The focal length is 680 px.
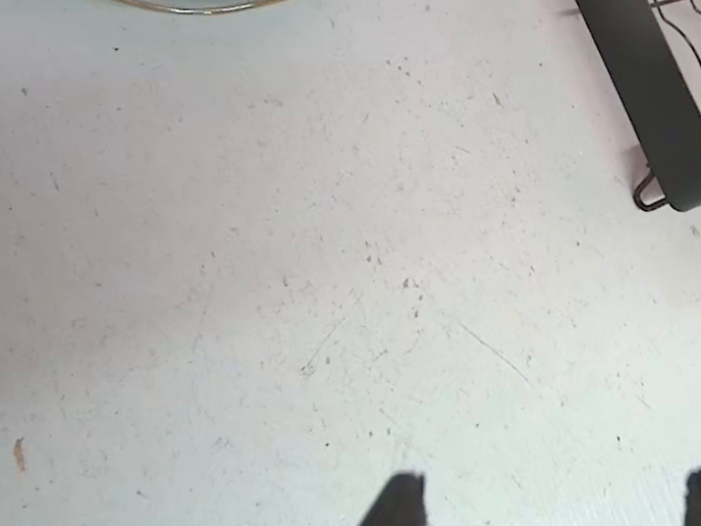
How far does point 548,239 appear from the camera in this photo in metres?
0.359

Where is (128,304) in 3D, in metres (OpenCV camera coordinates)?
(-0.078, 0.011, 0.301)

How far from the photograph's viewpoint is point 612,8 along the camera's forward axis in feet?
1.136

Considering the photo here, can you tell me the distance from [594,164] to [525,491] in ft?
0.552

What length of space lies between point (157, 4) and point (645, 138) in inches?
9.90

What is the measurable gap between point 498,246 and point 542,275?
28 mm

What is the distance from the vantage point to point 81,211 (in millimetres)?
304

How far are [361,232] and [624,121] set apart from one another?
183 mm

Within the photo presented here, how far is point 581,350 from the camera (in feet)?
1.148

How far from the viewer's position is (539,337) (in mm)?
345

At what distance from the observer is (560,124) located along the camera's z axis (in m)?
0.378

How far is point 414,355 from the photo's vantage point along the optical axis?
0.326 metres

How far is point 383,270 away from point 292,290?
1.60 inches

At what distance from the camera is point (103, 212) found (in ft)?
1.005

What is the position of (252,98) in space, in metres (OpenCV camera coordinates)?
(-0.042, -0.072, 0.332)

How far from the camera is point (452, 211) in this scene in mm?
347

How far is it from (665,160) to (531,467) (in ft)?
0.541

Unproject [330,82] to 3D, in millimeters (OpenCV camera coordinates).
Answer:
(-9, -84, 345)
